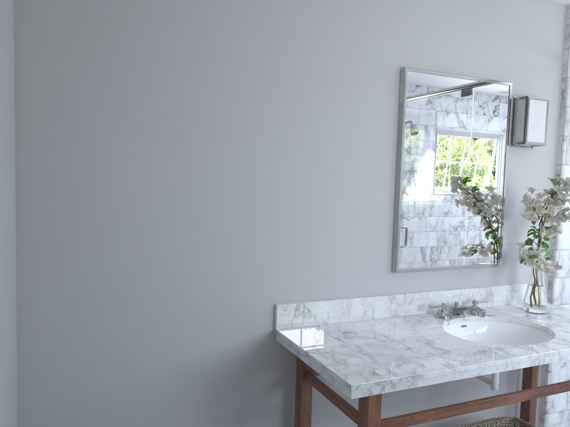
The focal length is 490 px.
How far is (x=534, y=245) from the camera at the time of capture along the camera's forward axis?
280 cm

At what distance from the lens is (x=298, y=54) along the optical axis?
2.12m

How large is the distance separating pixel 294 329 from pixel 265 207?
0.55 m

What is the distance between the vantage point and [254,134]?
2066mm

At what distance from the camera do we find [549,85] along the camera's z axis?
2750 mm

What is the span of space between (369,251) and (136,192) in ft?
3.62

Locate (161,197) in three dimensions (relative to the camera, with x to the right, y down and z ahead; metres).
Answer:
(-0.48, -0.06, 1.93)

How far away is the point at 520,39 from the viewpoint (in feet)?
8.64

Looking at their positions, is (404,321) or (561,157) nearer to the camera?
(404,321)

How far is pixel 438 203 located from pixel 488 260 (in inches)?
18.4

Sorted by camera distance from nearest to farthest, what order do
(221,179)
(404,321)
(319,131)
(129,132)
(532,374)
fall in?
(129,132), (221,179), (319,131), (404,321), (532,374)

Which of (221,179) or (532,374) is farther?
(532,374)

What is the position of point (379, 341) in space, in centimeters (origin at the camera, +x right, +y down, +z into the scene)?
(39, 53, 203)

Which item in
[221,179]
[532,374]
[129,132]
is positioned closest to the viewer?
[129,132]

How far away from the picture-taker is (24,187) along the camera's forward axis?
173 cm

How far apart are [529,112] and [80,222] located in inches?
88.3

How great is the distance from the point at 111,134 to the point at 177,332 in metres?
0.82

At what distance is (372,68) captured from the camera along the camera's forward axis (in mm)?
2276

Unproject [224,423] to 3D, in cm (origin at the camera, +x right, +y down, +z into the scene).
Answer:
(-26, 90, 211)

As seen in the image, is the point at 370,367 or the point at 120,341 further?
the point at 120,341

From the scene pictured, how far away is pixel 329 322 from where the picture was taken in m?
2.26

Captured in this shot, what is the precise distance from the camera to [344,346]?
6.45 ft

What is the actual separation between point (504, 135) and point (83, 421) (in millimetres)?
2380
